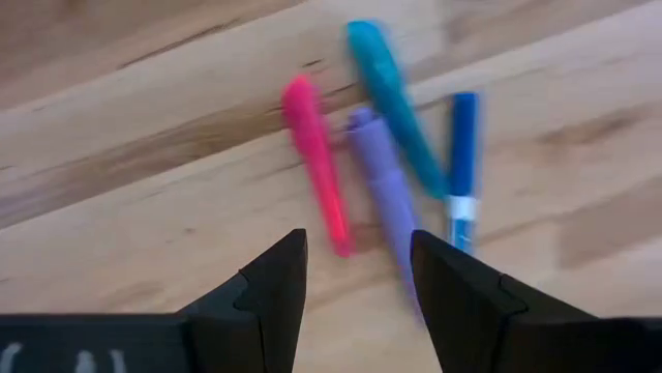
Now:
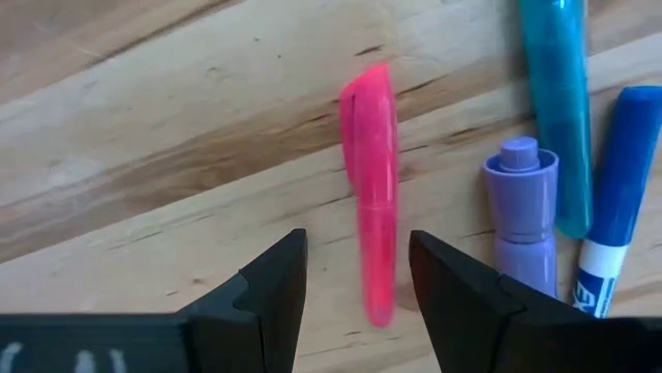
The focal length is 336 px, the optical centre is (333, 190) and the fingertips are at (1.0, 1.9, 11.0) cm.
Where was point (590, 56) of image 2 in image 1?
[439, 75]
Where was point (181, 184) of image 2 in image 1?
[181, 154]
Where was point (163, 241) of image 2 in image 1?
[165, 198]
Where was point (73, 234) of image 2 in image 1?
[93, 194]
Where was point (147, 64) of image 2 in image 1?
[160, 68]
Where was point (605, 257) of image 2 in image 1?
[465, 207]
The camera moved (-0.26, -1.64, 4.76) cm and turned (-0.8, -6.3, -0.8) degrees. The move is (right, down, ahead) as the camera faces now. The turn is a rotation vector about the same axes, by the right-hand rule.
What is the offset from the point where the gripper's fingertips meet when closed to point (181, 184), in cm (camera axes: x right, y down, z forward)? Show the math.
Match in image 1: (181, 154)
Lens distortion: small
Without the rotation = (181, 154) rotated by (0.8, 6.3, 0.8) degrees = (224, 149)
Shift in x = 224 − 181 = 43 px
Pixels from centre = 224 − 333 = -109 px
Depth = (focal length × move right − pixels from centre × move ahead) ÷ shift = (336 × (-0.26) − (-109) × 4.76) ÷ 43 = (-87.36 − (-518.84)) ÷ 43 = 431.48 ÷ 43 = 10.0 cm
Right of the camera = (x − centre x) × depth ÷ focal length = (181 − 333) × 10.0 ÷ 336 = -4.5 cm
Down from the camera = (y − centre y) × depth ÷ focal length = (184 − 190) × 10.0 ÷ 336 = -0.2 cm
From the fingertips = (right, down, depth) − fingertips = (-4.5, -0.2, 10.0) − (1.0, 1.9, 11.0) = (-5.5, -2.1, -1.0) cm
Between the fingers? no
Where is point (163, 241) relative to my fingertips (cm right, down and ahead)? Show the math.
Match in image 1: (165, 198)
Lens distortion: small
Without the rotation = (165, 198) rotated by (0.8, 6.3, 0.8) degrees = (209, 191)
Shift in y = 191 − 241 = -50 px
Pixels from centre = 191 − 190 = 1 px
Depth = (focal length × move down − pixels from centre × move ahead) ÷ shift = (336 × (-1.64) − 1 × 4.76) ÷ (-50) = (-551.04 − 4.76) ÷ (-50) = -555.8 ÷ (-50) = 11.1 cm
Right of the camera = (x − centre x) × depth ÷ focal length = (163 − 333) × 11.1 ÷ 336 = -5.6 cm
Down from the camera = (y − centre y) × depth ÷ focal length = (241 − 190) × 11.1 ÷ 336 = 1.7 cm
From the fingertips = (right, down, depth) − fingertips = (-5.6, 1.7, 11.1) − (1.0, 1.9, 11.0) = (-6.6, -0.2, 0.1) cm
Between the fingers? no
